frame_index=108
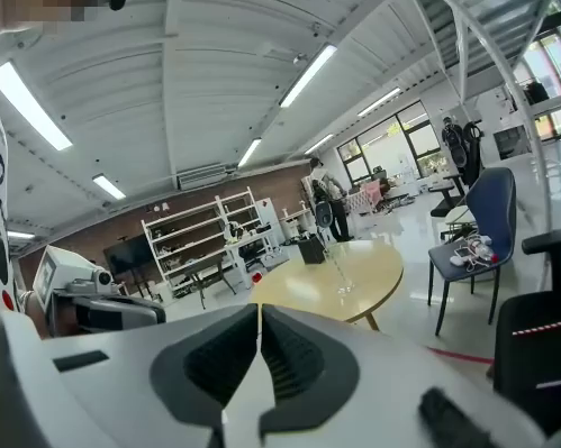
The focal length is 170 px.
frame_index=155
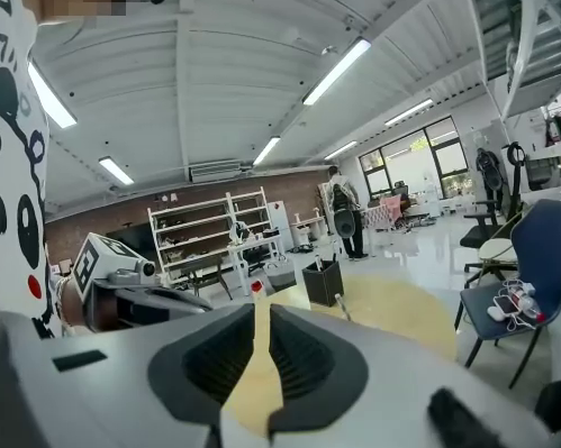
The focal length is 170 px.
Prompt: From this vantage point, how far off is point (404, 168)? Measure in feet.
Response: 15.3

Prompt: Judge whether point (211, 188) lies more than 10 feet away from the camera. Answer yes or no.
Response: yes

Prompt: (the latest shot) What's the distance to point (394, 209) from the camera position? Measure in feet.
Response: 14.0

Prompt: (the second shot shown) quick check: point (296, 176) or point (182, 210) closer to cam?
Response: point (182, 210)

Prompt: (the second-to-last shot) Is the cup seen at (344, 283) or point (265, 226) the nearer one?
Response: cup seen at (344, 283)

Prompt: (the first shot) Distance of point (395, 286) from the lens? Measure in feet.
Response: 1.3

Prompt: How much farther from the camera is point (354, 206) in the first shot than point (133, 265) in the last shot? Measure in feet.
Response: 9.8

